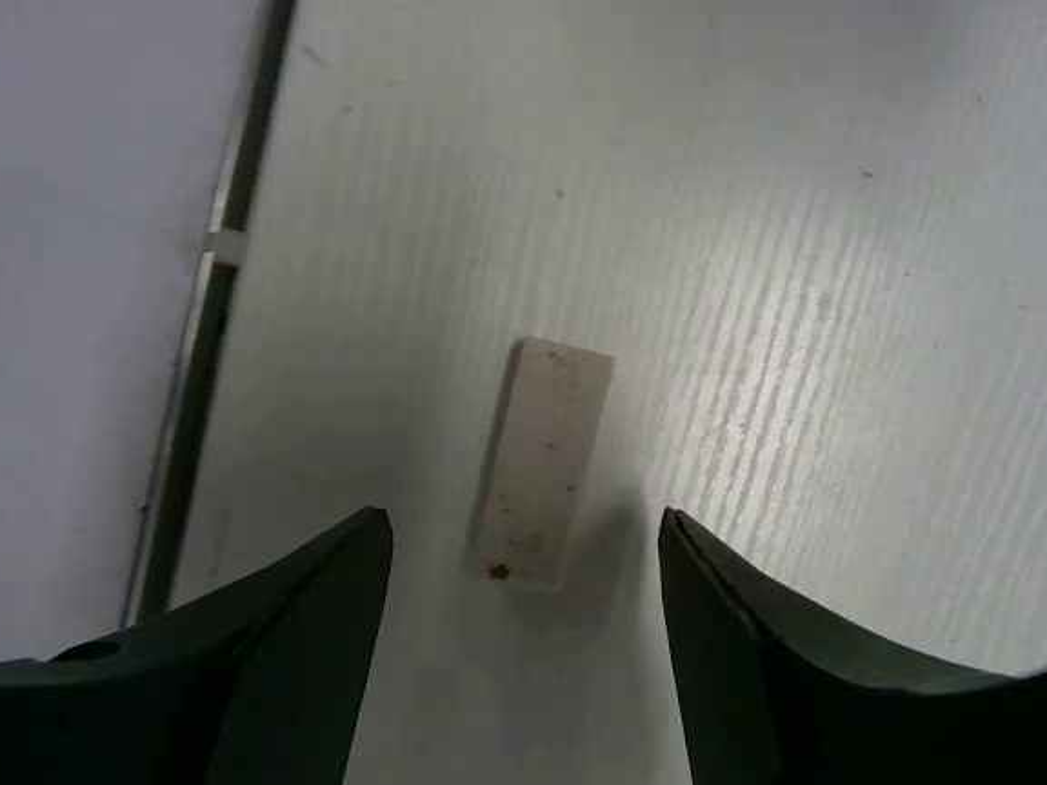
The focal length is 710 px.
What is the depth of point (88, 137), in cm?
15.6
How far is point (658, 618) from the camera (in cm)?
16.7
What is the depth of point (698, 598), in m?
0.11
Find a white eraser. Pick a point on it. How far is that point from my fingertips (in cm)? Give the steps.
Where the fingertips would meet: pixel (523, 526), depth ≈ 14.9 cm
White eraser: pixel (555, 407), depth ≈ 16.1 cm
Forward = object depth - fingertip depth = 16.1 - 14.9 = 1.2 cm
Right of the fingertips ≈ 0.7 cm
Down from the fingertips ≈ -2.5 cm
Straight-line distance = sqrt(forward^2 + right^2 + down^2) = sqrt(1.2^2 + 0.7^2 + (-2.5)^2) = 2.9 cm
